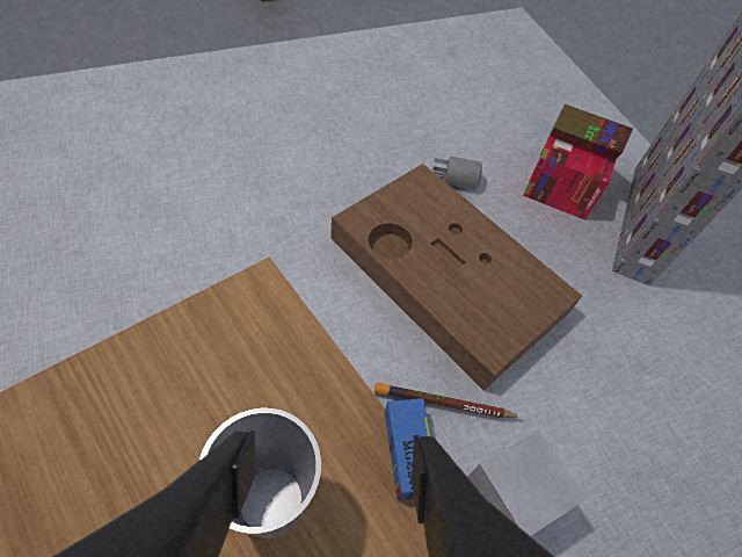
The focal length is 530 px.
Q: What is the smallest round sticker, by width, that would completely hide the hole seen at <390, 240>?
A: 4.1 centimetres.
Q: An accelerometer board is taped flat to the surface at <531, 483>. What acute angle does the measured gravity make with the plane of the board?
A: 90 deg.
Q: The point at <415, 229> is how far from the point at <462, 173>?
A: 10.2 centimetres.
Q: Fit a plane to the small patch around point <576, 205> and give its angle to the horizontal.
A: 90 deg.
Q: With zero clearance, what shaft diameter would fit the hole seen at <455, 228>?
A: 1.4 centimetres.
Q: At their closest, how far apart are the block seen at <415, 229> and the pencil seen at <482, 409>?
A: 1.4 centimetres.
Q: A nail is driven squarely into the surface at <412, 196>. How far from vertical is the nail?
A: 0 deg.
